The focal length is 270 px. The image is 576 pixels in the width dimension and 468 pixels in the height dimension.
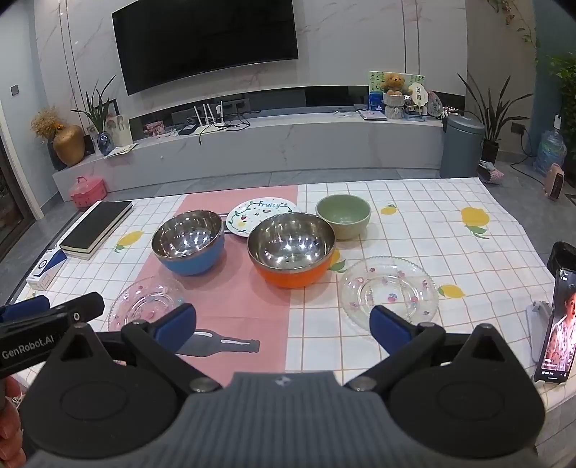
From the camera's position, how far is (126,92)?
1.58 meters

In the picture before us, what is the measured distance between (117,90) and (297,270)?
2156 mm

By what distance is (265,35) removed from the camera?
1268 mm

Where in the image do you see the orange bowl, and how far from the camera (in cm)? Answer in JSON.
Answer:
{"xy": [291, 248], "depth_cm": 43.1}

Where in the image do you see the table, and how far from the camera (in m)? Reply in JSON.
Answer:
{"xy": [413, 223], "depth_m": 0.506}

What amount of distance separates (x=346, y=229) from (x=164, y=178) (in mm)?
1703

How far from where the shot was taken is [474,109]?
143.9 centimetres

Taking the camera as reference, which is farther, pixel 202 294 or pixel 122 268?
pixel 122 268

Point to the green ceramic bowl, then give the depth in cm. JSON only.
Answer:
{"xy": [343, 215], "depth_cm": 51.2}

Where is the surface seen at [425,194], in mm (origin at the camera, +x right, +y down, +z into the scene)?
(345, -116, 588)

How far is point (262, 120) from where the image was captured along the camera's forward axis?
162.0 cm

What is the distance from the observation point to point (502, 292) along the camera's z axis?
343mm

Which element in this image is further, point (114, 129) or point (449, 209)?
point (114, 129)

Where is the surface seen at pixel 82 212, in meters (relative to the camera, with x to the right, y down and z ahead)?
(-1.606, -0.236, 1.709)

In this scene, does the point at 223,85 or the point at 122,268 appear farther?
the point at 223,85

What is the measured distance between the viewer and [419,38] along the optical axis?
122.4 centimetres

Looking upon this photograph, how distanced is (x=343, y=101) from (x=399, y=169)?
0.60m

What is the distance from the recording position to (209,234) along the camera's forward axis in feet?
1.53

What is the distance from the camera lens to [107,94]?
5.146 ft

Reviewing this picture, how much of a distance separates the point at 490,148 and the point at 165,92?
91.88 inches
